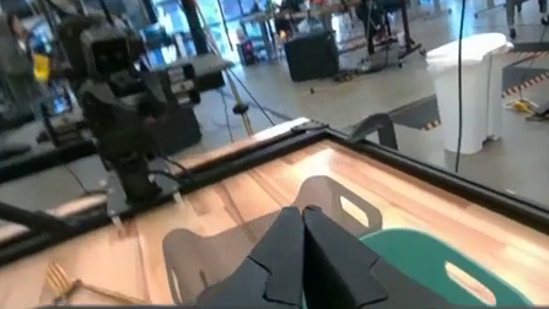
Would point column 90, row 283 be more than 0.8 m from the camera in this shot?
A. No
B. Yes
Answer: A.
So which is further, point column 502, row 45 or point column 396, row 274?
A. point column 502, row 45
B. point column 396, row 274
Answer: A.
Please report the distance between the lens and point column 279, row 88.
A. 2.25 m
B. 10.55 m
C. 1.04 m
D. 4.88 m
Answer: D.
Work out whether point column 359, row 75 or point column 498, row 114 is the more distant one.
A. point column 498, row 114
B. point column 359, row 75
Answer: B.
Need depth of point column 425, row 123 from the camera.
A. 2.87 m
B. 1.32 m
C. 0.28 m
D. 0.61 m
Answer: A.
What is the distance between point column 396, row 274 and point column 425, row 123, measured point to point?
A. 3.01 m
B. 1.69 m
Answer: A.
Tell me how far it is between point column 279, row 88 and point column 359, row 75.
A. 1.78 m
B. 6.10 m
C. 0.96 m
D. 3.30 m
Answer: C.
